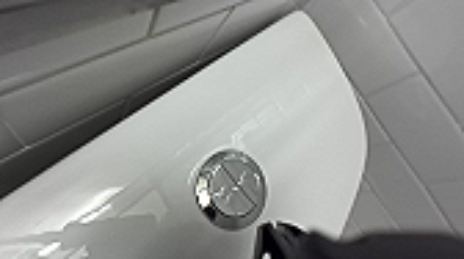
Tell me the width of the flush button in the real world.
around 2.3 inches
